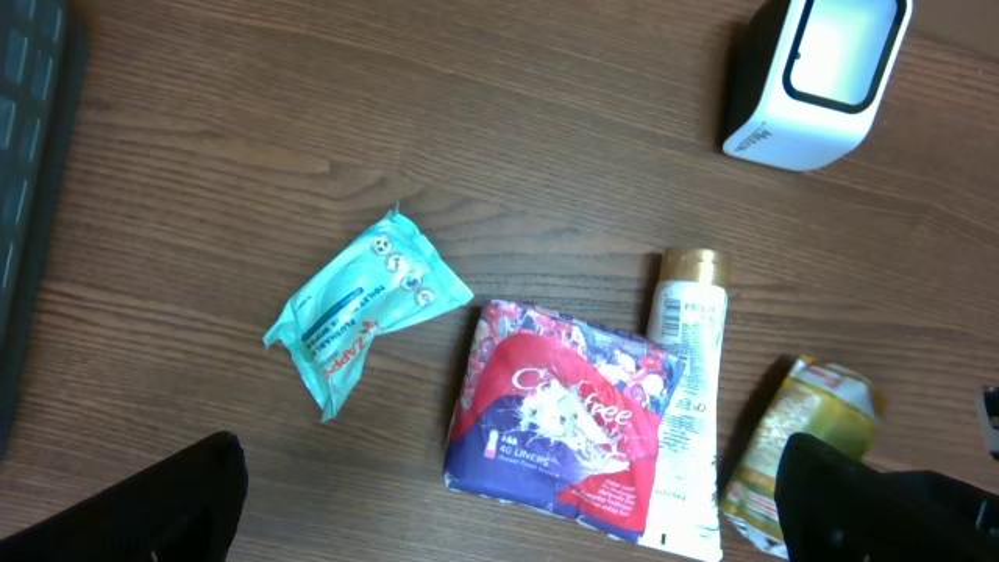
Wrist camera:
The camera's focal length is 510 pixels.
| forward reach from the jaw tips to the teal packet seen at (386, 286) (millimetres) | 225 |
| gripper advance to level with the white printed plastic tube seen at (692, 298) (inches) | 9.1 |
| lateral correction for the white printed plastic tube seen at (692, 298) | right |
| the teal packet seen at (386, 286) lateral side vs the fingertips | left |
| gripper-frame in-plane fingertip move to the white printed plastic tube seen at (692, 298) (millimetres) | right 129 / down 86 |
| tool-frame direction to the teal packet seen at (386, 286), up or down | down |
